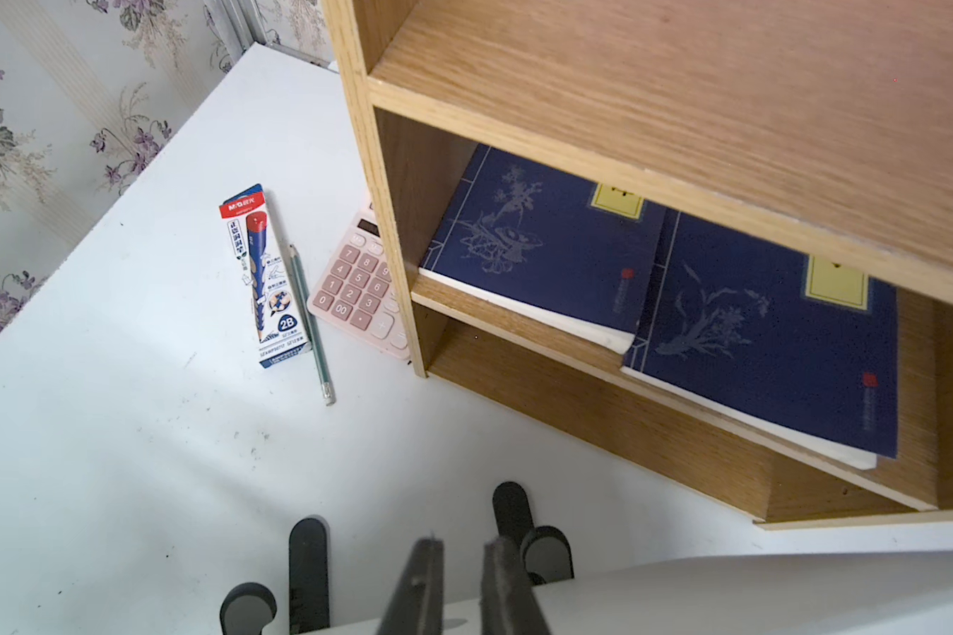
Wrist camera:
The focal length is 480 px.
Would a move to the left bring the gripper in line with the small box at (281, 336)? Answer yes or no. yes
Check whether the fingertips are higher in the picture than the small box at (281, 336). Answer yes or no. no
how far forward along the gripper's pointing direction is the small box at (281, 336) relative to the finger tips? 325 millimetres
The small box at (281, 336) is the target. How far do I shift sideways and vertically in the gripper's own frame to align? left: 167 millimetres / down: 149 millimetres
